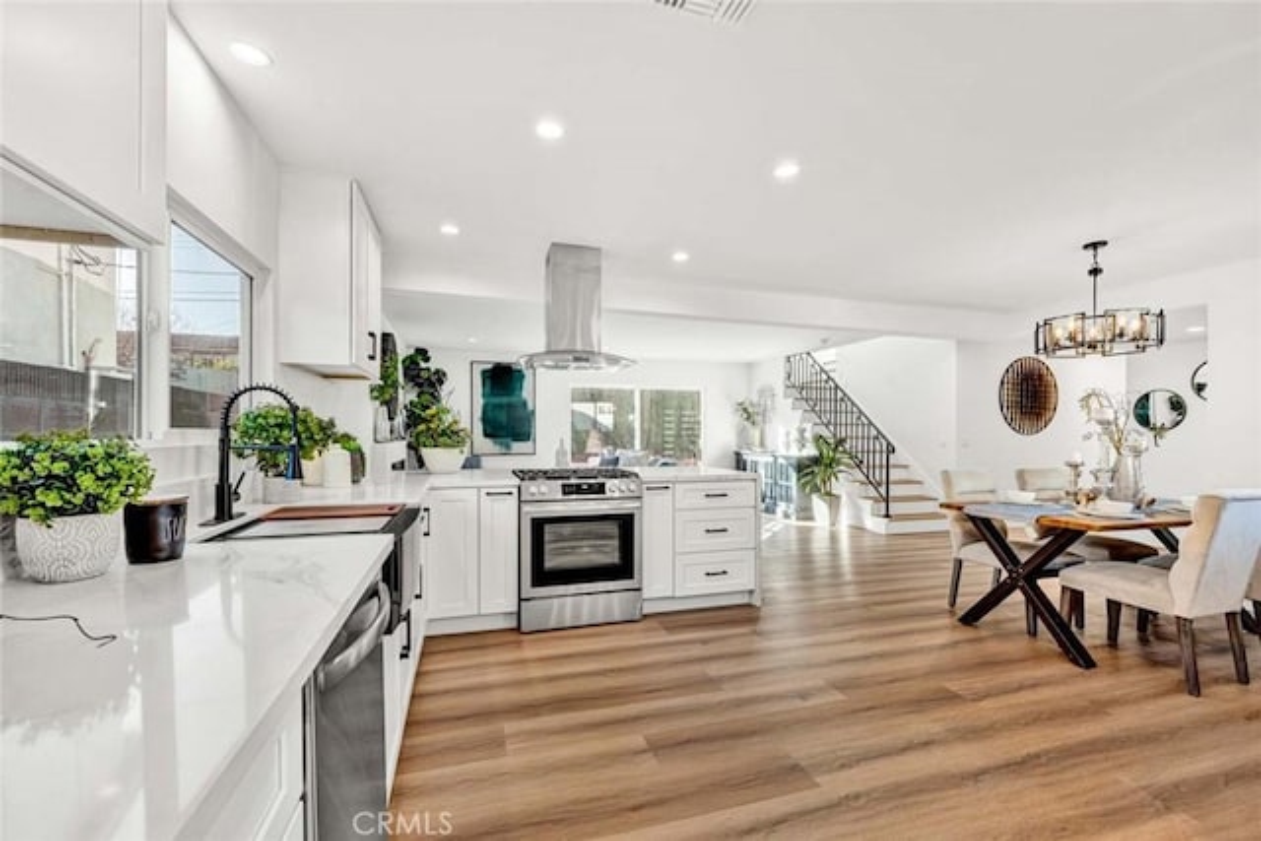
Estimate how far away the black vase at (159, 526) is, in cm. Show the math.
Edges: (155, 498), (155, 564)
Physical size ≈ 15.2 cm
Size in pixels = 564 − 498 = 66 px
Focal length ≈ 560 px
Depth = focal length × physical size ÷ size in pixels = 560 × 15.2 ÷ 66 = 129.0 cm
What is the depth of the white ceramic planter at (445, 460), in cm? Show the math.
Edges: (419, 455), (465, 455)
Physical size ≈ 30.4 cm
Size in pixels = 465 − 419 = 46 px
Depth = focal length × physical size ÷ size in pixels = 560 × 30.4 ÷ 46 = 370.1 cm
